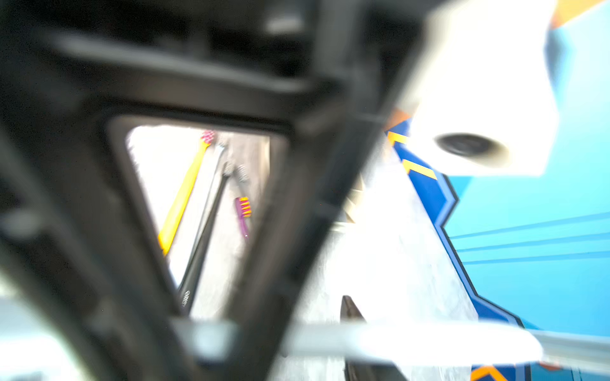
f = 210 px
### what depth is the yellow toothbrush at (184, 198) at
23.8 cm

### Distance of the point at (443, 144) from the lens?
7.9 cm

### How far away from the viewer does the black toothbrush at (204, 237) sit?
23.5 cm

